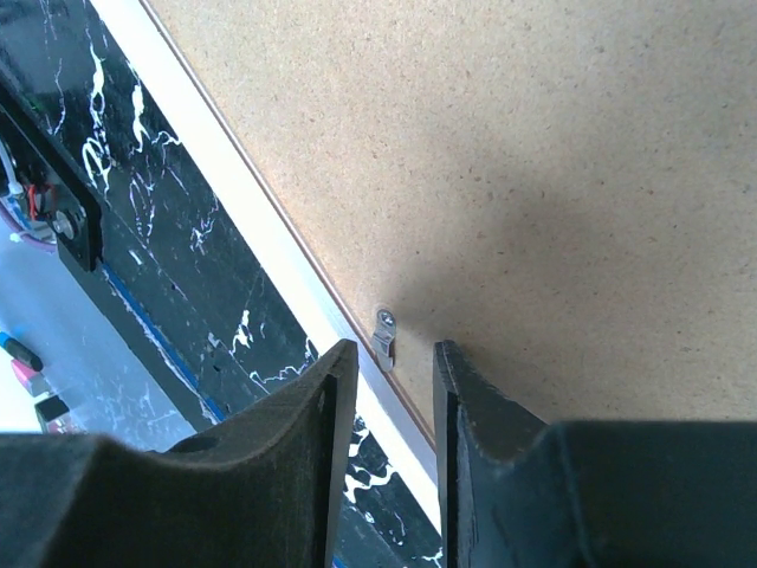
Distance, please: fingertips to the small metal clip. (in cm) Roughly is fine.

Around 2 cm, I'd say.

